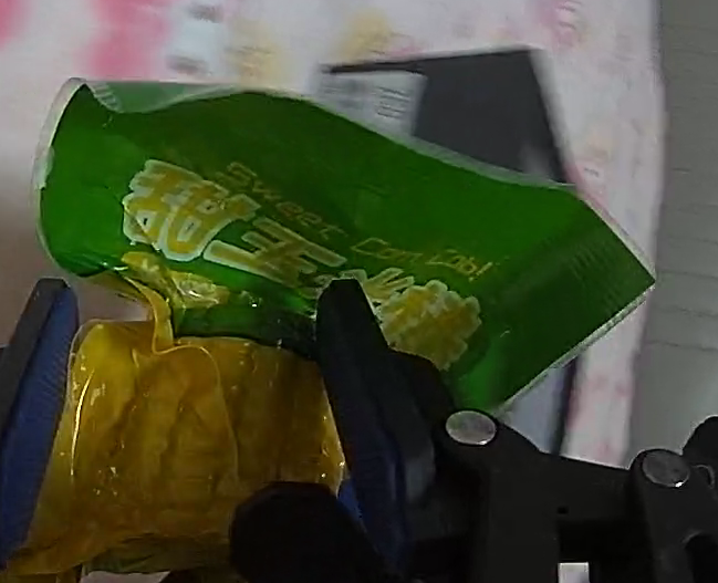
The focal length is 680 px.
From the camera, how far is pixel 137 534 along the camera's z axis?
11.1 cm

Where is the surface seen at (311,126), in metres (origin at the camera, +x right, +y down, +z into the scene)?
(-0.008, -0.028, 0.112)

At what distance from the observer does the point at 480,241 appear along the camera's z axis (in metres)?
0.12

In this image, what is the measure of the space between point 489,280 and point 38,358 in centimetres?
8.0

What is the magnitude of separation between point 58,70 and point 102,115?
8.3 centimetres

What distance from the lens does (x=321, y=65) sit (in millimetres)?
292

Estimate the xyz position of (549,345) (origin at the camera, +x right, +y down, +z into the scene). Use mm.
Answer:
(37, 12, 129)

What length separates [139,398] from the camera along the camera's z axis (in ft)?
0.36

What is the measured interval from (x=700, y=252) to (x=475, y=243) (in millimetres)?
974

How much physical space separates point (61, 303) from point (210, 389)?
1.17 inches

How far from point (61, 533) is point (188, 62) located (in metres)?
0.16

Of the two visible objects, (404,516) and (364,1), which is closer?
(404,516)

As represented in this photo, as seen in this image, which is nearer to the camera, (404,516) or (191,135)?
(404,516)

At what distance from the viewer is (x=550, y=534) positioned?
70 mm

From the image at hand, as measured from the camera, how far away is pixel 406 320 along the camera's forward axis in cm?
12.9

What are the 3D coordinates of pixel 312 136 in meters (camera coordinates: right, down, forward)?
(-0.008, -0.026, 0.113)

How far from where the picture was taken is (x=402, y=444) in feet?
0.27

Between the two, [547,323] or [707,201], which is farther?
[707,201]

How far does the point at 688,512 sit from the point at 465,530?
0.093ft

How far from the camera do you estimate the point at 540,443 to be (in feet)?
1.68

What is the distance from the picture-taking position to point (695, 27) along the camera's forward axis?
103.4 centimetres

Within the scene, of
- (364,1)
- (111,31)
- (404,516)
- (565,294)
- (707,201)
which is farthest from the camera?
(707,201)

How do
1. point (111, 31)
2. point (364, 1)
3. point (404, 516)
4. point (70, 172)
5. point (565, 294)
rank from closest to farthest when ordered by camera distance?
point (404, 516) < point (70, 172) < point (565, 294) < point (111, 31) < point (364, 1)
